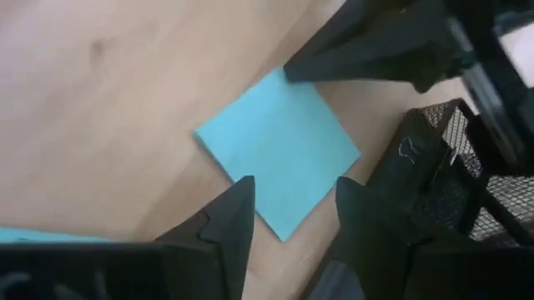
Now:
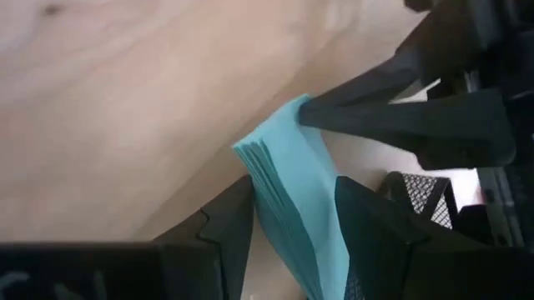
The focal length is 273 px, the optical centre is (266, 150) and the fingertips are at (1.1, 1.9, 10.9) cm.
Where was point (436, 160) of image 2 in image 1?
[423, 78]
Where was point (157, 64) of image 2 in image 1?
[166, 66]
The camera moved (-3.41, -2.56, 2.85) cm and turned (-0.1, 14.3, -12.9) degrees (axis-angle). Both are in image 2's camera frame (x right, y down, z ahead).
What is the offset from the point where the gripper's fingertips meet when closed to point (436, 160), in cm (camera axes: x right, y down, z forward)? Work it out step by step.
In image 1: (423, 78)
Lens distortion: small
Without the rotation = (423, 78) rotated by (0.1, -14.3, 12.9) degrees = (353, 111)
Parallax in x = 353 − 436 = -83 px
Pixels from centre = 353 − 266 = 87 px
Depth = (focal length × move right − pixels from centre × move ahead) / parallax = (273 × (-3.41) − 87 × 2.85) / (-83) = (-930.93 − 247.95) / (-83) = -1178.88 / (-83) = 14.2 cm
Right of the camera ≈ 9.0 cm
Down from the camera ≈ 0.5 cm
From the fingertips = (right, down, depth) − fingertips = (9.0, 0.5, 14.2) − (1.1, 1.9, 10.9) = (7.9, -1.4, 3.3) cm
Is that point where the fingertips would close? no
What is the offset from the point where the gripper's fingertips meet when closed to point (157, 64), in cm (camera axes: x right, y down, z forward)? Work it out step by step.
In image 1: (166, 66)
Lens distortion: small
Without the rotation = (166, 66) rotated by (0.1, -14.3, 12.9) degrees = (105, 24)
Parallax in x = 105 − 157 = -52 px
Pixels from centre = 105 − 266 = -161 px
Depth = (focal length × move right − pixels from centre × move ahead) / parallax = (273 × (-3.41) − (-161) × 2.85) / (-52) = (-930.93 − (-458.85)) / (-52) = -472.08 / (-52) = 9.1 cm
Right of the camera = (x − centre x) × depth / focal length = (157 − 266) × 9.1 / 273 = -3.6 cm
Down from the camera = (y − centre y) × depth / focal length = (64 − 150) × 9.1 / 273 = -2.9 cm
From the fingertips = (right, down, depth) − fingertips = (-3.6, -2.9, 9.1) − (1.1, 1.9, 10.9) = (-4.7, -4.8, -1.8) cm
Is that point where the fingertips would close? no
